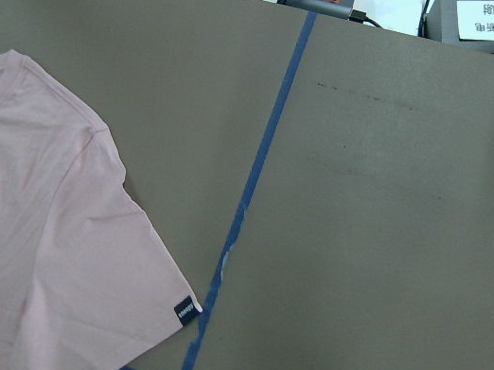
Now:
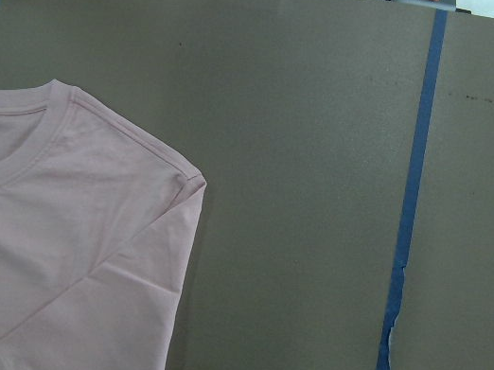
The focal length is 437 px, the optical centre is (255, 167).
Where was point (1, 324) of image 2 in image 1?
out of view
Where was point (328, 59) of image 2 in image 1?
[218, 47]
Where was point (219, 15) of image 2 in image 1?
[140, 7]
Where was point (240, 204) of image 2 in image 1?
[134, 154]
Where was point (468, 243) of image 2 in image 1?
[296, 196]
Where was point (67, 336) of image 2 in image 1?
[0, 236]
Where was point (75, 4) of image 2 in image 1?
out of view
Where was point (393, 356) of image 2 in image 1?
[224, 271]
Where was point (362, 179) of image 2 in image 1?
[226, 142]
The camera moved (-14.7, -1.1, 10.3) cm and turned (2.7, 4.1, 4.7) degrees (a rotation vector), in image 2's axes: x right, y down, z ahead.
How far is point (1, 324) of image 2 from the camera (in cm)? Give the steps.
Match in image 1: out of view, so can't triangulate
Estimated depth ≈ 32.6 cm
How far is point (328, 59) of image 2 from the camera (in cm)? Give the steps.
Match in image 1: (218, 47)
Lens distortion: small
Without the rotation = (218, 47) rotated by (-2.7, -4.1, -4.7) degrees = (178, 73)
Shift in x = 178 - 328 = -150 px
Pixels from centre = 178 - 255 = -77 px
Depth = (focal length · move right - pixels from centre · move ahead) / shift = (437 · (-14.7) - (-77) · 10.3) / (-150) = (-6423.9 - (-793.1)) / (-150) = -5630.8 / (-150) = 37.5 cm
